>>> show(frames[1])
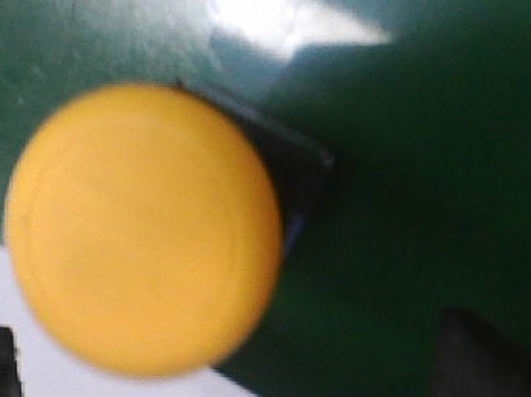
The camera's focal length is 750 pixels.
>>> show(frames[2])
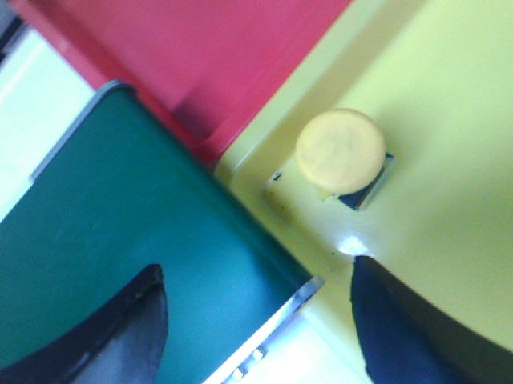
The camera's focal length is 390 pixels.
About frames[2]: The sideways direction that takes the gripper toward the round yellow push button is right.
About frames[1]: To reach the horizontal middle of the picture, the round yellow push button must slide right.
